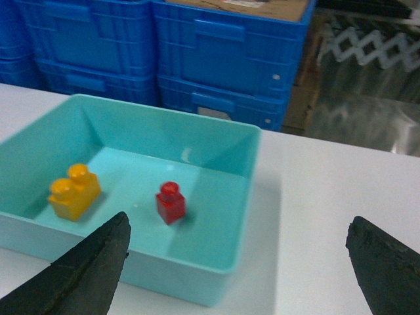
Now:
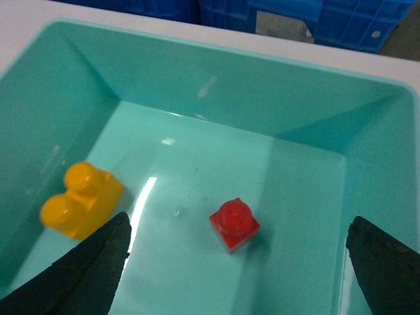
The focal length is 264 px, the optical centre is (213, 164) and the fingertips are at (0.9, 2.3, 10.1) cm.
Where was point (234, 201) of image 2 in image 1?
[169, 182]
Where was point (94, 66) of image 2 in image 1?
[91, 122]
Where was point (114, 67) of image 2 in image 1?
[104, 123]
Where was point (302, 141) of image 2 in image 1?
[218, 169]
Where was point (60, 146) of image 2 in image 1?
[62, 165]
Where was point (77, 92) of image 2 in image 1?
[78, 137]
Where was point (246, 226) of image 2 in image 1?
[176, 194]
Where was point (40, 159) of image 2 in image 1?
[49, 170]
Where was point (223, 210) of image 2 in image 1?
[162, 186]
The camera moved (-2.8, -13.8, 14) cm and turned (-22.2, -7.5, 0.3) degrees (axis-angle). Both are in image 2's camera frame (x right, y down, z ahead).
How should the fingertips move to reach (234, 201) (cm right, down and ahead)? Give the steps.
Same point in image 1: (169, 182)
Lens distortion: small
With the camera's turn undone = (169, 182) rotated by (22.2, 7.5, -0.3) degrees = (203, 77)
Disparity in y = 77 - 201 = -124 px
Pixels from centre = 77 - 164 = -87 px
Depth = (focal length · move down - pixels from centre · move ahead) / disparity = (264 · (-13.8) - (-87) · 14) / (-124) = (-3643.2 - (-1218)) / (-124) = -2425.2 / (-124) = 19.6 cm
Right of the camera = (x - centre x) · depth / focal length = (234 - 213) · 19.6 / 264 = 1.6 cm
Down from the camera = (y - centre y) · depth / focal length = (201 - 164) · 19.6 / 264 = 2.7 cm
From the fingertips = (right, down, depth) - fingertips = (1.6, 2.7, 19.6) - (0.9, 2.3, 10.1) = (0.7, 0.4, 9.5) cm
Is that point where the fingertips would close? no
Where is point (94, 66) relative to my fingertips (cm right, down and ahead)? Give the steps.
Same point in image 1: (91, 122)
Lens distortion: small
With the camera's turn undone = (91, 122) rotated by (22.2, 7.5, -0.3) degrees = (116, 10)
Disparity in y = 10 - 66 = -56 px
Pixels from centre = 10 - 164 = -154 px
Depth = (focal length · move down - pixels from centre · move ahead) / disparity = (264 · (-13.8) - (-154) · 14) / (-56) = (-3643.2 - (-2156)) / (-56) = -1487.2 / (-56) = 26.6 cm
Right of the camera = (x - centre x) · depth / focal length = (94 - 213) · 26.6 / 264 = -12.0 cm
Down from the camera = (y - centre y) · depth / focal length = (66 - 164) · 26.6 / 264 = -9.9 cm
From the fingertips = (right, down, depth) - fingertips = (-12.0, -9.9, 26.6) - (0.9, 2.3, 10.1) = (-12.9, -12.2, 16.5) cm
Is that point where the fingertips would close? no
